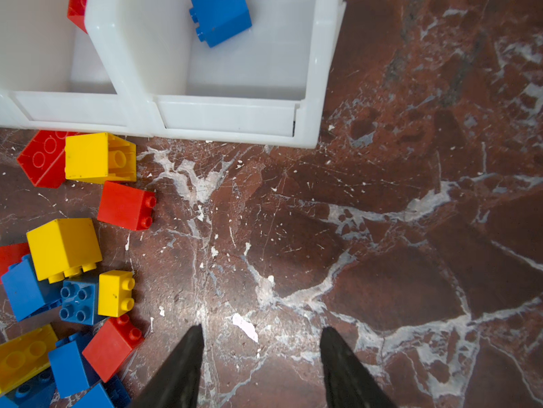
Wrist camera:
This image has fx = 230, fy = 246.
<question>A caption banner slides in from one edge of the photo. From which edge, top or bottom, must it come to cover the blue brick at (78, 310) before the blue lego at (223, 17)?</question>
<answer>bottom</answer>
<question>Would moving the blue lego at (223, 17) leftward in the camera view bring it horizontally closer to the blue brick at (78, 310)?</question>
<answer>yes</answer>
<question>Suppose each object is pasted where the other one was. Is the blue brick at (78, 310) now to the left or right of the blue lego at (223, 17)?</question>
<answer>right</answer>
